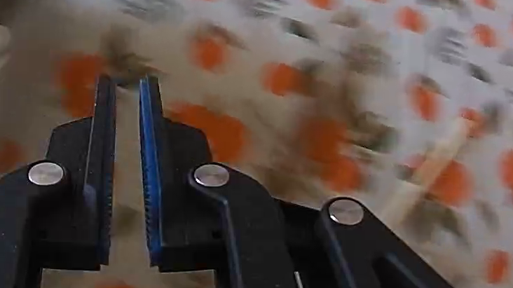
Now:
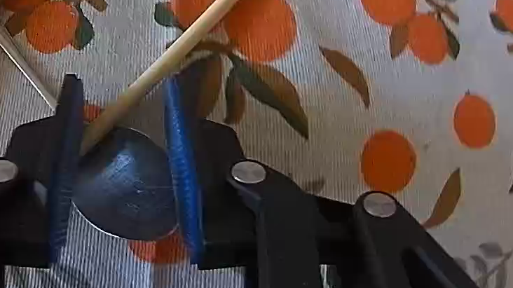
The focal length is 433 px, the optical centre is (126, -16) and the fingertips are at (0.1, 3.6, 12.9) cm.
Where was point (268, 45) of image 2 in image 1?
[451, 195]
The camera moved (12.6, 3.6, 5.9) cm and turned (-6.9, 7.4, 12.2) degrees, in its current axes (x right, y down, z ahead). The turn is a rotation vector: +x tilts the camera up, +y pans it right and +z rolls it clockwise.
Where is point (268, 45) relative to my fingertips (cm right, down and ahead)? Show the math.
Same point in image 1: (451, 195)
Lens distortion: too large to triangulate
Depth by eye ≈ 13.6 cm
Right of the camera ≈ 4.7 cm
Down from the camera ≈ 2.0 cm
Offset = (right, down, depth) − fingertips = (4.7, 2.0, 13.6) − (0.1, 3.6, 12.9) = (4.6, -1.6, 0.7) cm
Would closing now pinch that exact spot? maybe
